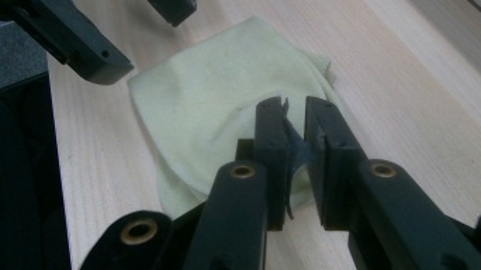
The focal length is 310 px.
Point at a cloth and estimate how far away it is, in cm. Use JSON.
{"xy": [199, 93], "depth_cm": 14.9}
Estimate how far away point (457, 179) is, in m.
0.135
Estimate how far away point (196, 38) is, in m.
0.184
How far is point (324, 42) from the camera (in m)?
0.177
